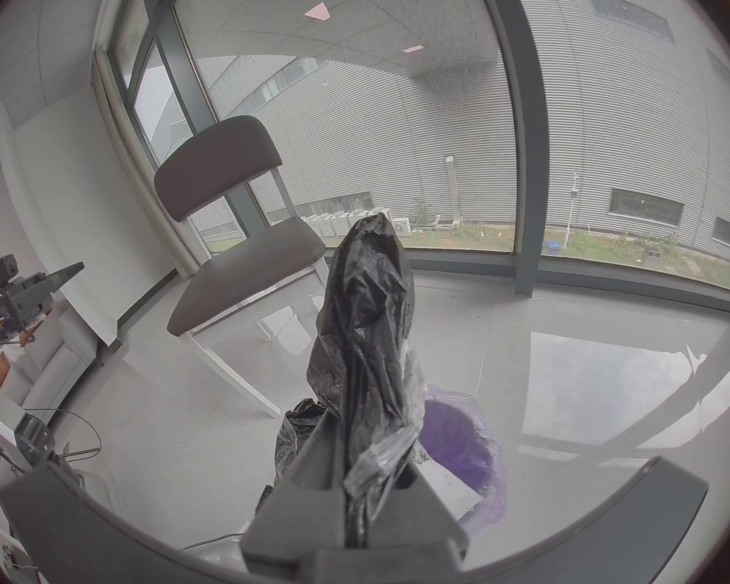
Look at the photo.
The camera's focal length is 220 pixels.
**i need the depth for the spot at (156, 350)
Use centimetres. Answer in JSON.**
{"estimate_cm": 107}

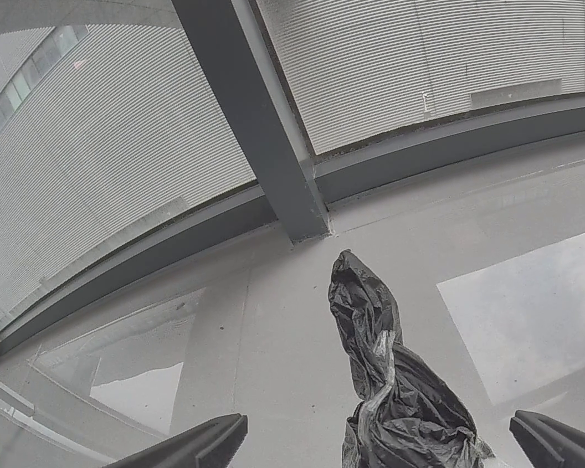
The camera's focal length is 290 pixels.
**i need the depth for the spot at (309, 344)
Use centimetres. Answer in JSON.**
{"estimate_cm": 30}

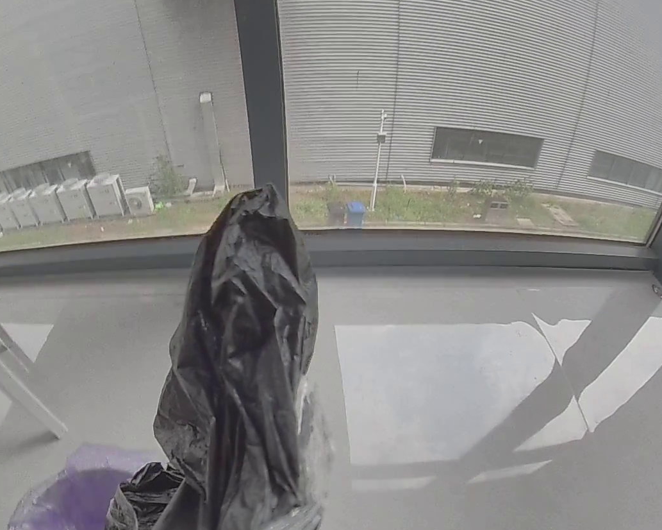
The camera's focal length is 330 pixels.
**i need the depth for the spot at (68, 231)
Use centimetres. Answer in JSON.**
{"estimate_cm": 80}

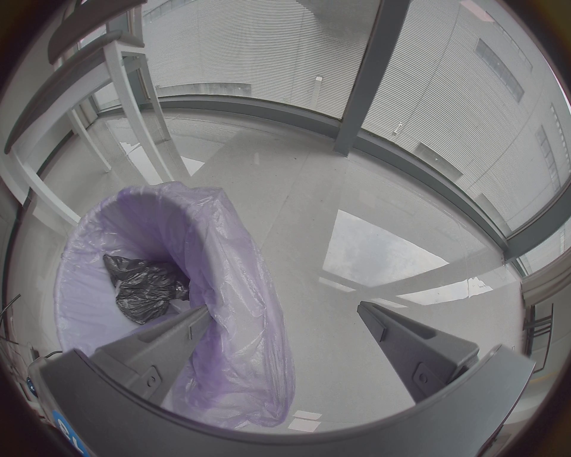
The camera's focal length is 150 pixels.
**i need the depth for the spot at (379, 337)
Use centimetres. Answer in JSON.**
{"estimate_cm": 7}

